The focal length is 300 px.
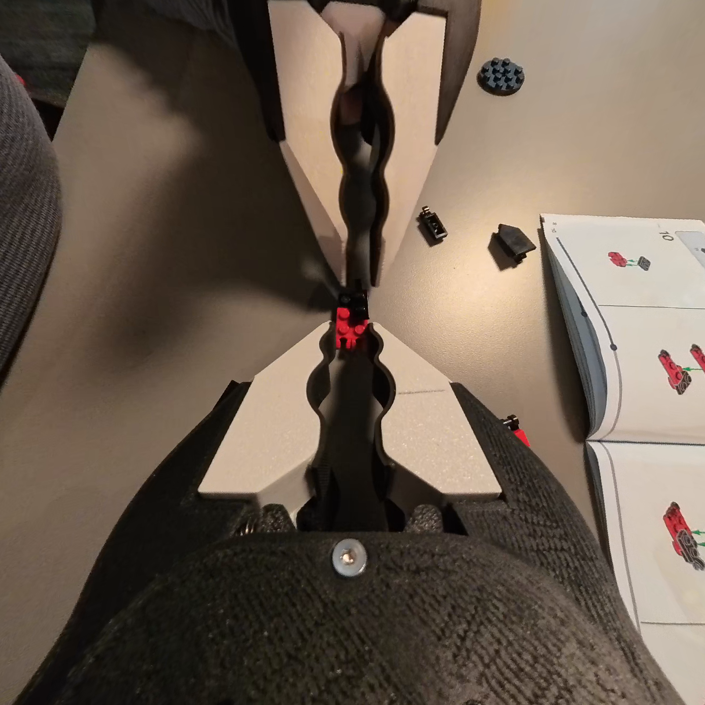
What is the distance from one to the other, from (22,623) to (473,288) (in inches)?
9.71

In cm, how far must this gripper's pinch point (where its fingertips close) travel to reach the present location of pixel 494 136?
16.9

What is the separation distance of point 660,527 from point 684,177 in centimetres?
21.9

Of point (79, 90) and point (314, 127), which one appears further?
point (79, 90)

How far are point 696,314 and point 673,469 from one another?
77 millimetres

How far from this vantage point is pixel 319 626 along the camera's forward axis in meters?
0.043

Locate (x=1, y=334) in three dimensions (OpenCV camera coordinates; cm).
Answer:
(-16.1, -0.8, 13.5)

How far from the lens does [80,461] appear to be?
133mm

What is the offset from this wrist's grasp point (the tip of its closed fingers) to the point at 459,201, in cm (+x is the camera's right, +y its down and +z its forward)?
(6.7, -8.0, 3.0)

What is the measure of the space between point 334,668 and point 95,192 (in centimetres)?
24.4

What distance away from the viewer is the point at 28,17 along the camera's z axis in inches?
49.47

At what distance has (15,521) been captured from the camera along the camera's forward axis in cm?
12.5

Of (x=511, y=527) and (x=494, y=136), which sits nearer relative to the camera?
(x=511, y=527)

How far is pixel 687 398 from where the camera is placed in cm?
13.4

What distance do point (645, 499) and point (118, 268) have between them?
0.285m

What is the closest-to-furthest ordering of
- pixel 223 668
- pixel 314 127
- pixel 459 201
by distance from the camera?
pixel 223 668 < pixel 314 127 < pixel 459 201

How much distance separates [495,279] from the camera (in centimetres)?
16.8

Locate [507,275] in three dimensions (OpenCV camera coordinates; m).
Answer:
(0.089, -0.044, 0.169)

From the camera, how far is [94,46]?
0.211 m

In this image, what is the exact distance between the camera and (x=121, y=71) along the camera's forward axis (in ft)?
0.671

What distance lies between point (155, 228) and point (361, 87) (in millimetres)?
132

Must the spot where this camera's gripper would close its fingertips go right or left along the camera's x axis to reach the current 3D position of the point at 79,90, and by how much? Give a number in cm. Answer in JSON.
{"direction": "left", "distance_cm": 18.2}

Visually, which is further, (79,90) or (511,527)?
(79,90)

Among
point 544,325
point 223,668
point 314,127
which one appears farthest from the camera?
point 544,325

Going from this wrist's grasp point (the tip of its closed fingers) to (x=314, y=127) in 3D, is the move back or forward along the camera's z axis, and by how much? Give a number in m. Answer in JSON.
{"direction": "back", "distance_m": 0.038}

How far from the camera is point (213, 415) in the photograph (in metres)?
0.083

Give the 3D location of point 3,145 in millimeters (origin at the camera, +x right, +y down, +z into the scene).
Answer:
(-157, -93, 133)
